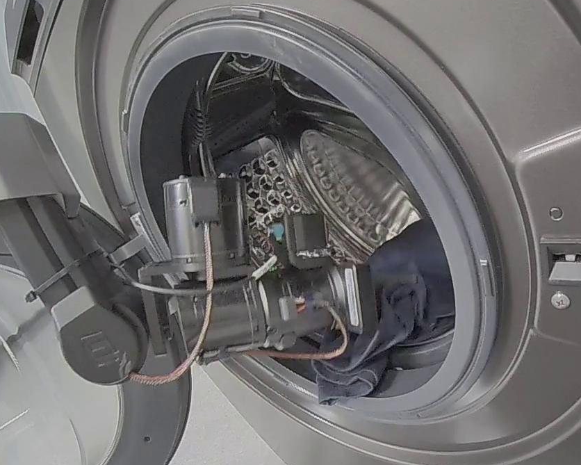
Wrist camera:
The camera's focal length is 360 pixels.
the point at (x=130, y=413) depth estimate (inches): 15.5
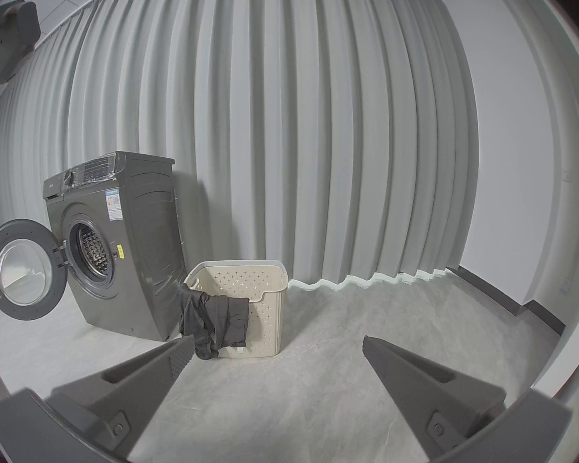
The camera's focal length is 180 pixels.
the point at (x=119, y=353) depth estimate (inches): 21.0
